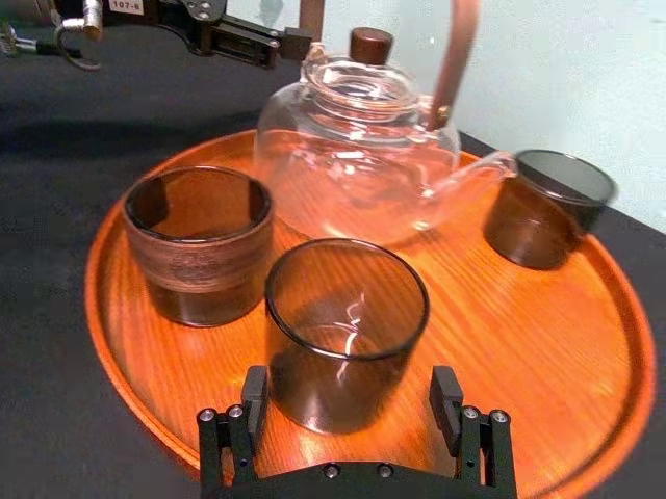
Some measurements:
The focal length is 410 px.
Need the closer of the spot at pixel (488, 106) and the spot at pixel (142, 221) to the camera.
Answer: The spot at pixel (142, 221).
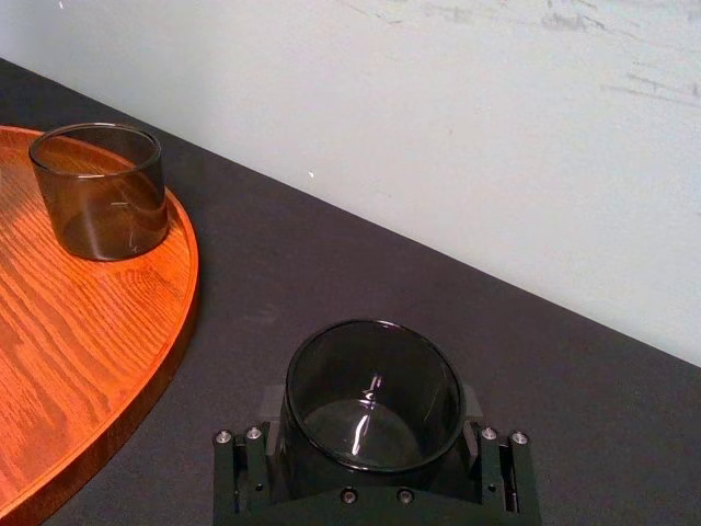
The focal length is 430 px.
Need the closer of the spot at pixel (437, 186) and the spot at pixel (624, 467) to the camera.
Answer: The spot at pixel (624, 467).
